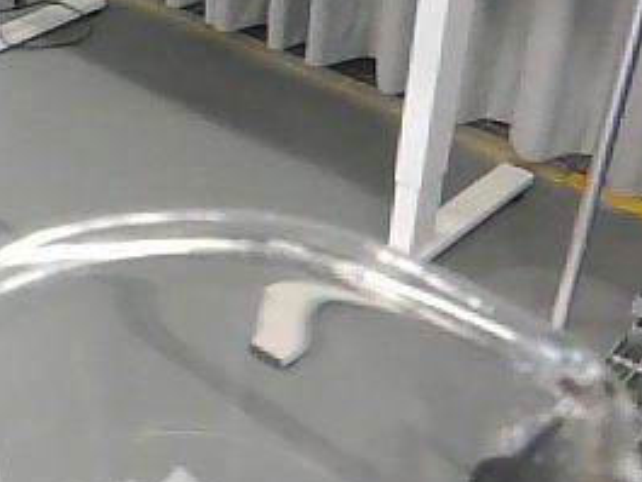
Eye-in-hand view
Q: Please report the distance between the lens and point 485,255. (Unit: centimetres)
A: Close to 193 centimetres.
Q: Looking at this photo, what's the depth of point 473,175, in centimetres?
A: It's 213 centimetres away.
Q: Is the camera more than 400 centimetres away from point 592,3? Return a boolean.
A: False
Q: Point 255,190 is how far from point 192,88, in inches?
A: Roughly 15 inches in a straight line.
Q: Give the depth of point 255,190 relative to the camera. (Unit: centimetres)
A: That's 204 centimetres.
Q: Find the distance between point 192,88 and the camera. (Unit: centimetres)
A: I'd say 233 centimetres.
